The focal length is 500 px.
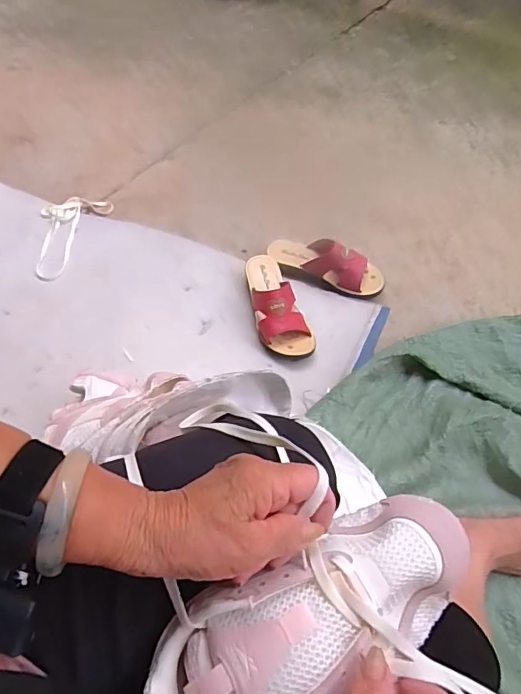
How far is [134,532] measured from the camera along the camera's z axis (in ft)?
0.84

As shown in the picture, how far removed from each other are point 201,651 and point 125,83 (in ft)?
4.89

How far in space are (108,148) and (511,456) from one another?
106.6 centimetres

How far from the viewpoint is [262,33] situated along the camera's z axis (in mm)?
1604

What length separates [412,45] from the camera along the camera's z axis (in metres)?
1.49

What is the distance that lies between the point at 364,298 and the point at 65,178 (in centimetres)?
78.1

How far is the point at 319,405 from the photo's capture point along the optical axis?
0.79 m

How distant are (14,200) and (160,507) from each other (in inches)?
42.30

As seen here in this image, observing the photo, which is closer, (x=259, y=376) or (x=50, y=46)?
(x=259, y=376)

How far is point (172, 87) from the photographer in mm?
1417

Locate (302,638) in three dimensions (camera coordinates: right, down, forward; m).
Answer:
(0.025, 0.170, 0.290)

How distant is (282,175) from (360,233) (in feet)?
0.82

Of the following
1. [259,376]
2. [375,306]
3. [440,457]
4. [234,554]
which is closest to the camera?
[234,554]

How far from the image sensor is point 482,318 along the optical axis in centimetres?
92.0

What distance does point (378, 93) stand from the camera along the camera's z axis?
1322mm

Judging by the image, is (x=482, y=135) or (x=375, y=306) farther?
(x=482, y=135)

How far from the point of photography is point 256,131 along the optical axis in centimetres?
122.4

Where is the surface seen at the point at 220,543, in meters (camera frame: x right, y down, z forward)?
(-0.021, 0.104, 0.262)

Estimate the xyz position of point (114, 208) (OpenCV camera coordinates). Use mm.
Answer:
(-327, -310, 1099)

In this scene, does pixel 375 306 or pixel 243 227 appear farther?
pixel 243 227

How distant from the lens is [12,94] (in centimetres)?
135.3

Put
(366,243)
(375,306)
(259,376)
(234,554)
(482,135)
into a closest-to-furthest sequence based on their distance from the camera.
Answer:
(234,554), (259,376), (375,306), (366,243), (482,135)

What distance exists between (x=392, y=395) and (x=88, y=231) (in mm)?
711
